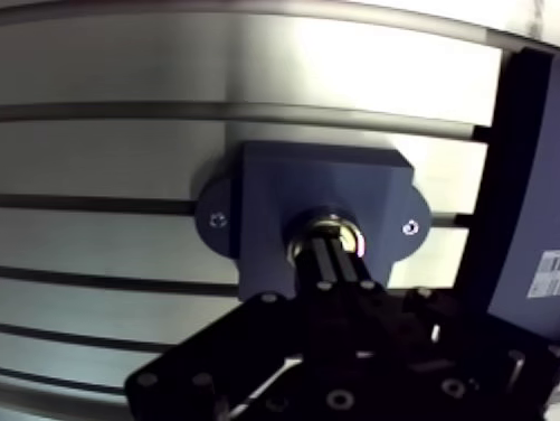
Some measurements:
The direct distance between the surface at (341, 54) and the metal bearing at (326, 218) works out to 2.9 inches.
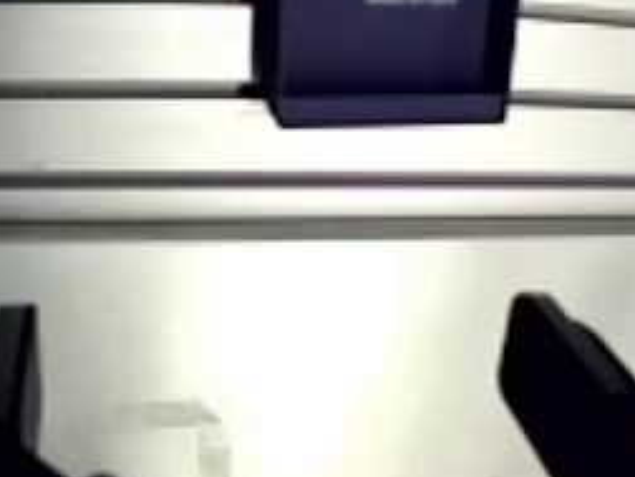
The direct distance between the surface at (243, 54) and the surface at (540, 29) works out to 6.6 inches.
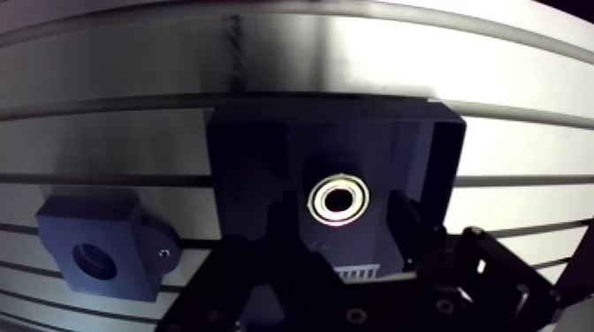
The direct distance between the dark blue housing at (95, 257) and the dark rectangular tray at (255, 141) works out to 5.7 inches.
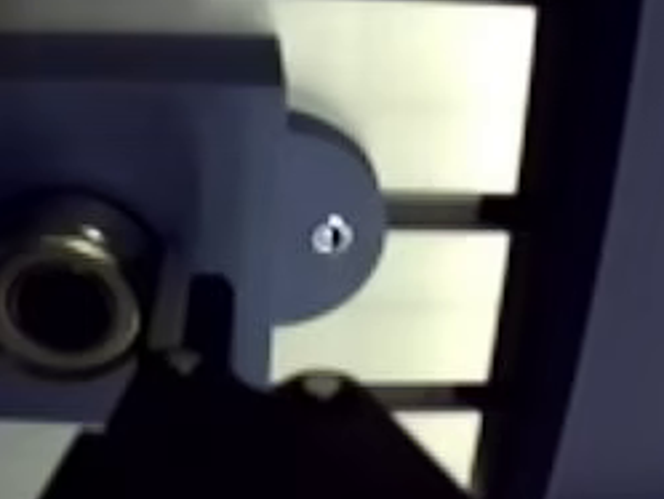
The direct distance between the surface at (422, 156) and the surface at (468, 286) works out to 1.3 inches.
